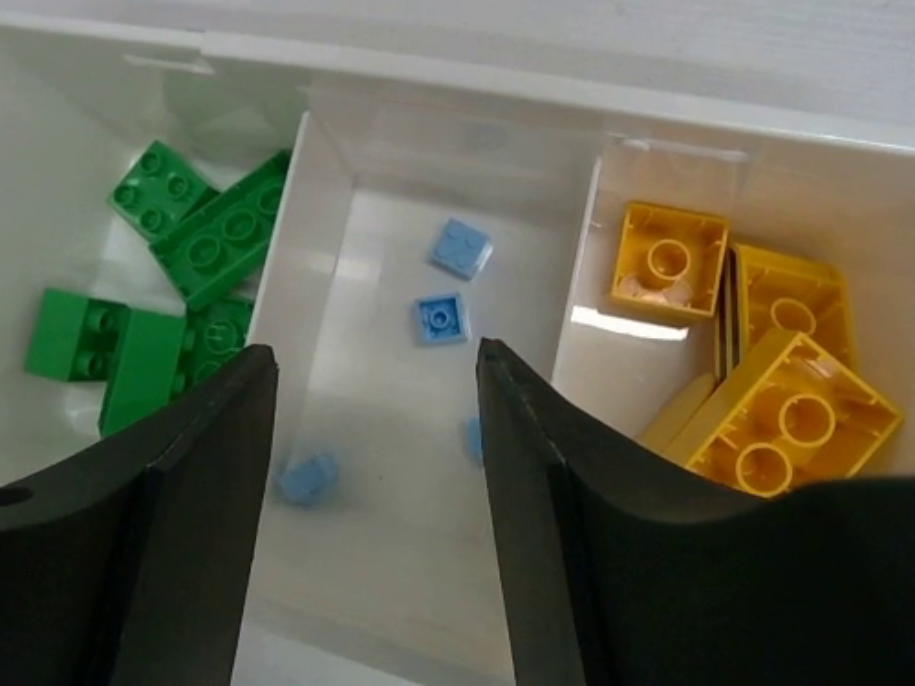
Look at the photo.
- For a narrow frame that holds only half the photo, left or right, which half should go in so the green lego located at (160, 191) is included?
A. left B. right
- A
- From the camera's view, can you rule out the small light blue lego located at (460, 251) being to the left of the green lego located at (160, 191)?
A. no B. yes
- B
